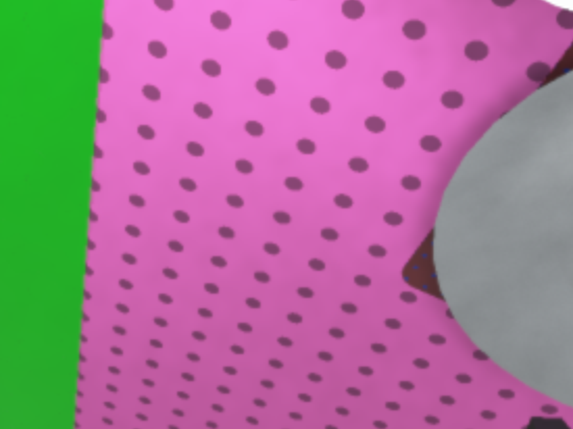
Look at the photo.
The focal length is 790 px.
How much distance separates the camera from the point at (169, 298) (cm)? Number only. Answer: 42.5
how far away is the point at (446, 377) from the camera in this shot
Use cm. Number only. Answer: 41.1
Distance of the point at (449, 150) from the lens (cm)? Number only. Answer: 30.9
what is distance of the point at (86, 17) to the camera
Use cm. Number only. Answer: 123.0
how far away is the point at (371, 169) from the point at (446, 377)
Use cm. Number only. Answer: 14.2
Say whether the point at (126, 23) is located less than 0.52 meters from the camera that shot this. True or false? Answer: true
